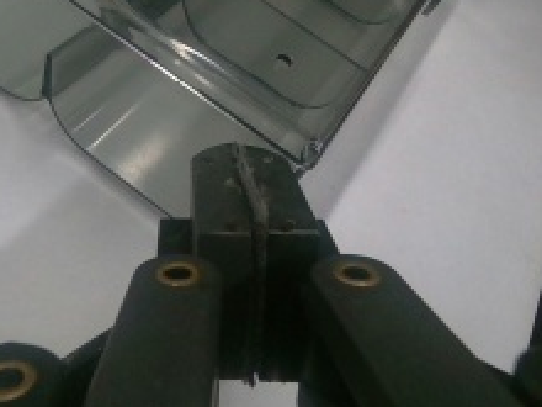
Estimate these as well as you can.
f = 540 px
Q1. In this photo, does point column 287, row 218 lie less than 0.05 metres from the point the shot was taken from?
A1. no

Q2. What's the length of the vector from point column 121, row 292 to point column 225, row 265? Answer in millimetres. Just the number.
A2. 51

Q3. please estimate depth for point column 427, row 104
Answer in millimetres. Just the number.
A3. 205

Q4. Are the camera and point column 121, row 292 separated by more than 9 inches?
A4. no

